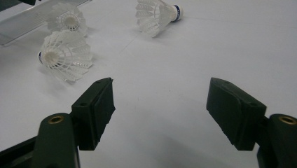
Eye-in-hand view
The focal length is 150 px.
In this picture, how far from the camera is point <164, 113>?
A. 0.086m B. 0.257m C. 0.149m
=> C.
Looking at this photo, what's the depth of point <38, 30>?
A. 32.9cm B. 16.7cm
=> A.
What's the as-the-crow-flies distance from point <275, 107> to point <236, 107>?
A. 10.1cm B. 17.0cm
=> A.
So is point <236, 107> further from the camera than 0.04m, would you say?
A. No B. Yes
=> B.
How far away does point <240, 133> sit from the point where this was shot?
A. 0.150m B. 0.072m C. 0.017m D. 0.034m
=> B.
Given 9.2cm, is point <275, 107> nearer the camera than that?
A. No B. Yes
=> A.
